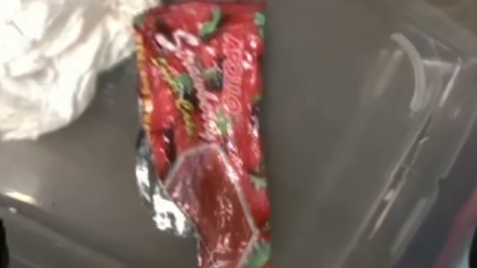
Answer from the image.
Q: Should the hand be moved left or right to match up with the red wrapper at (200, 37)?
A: left
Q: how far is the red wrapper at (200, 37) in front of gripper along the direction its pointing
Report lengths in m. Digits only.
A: 0.114
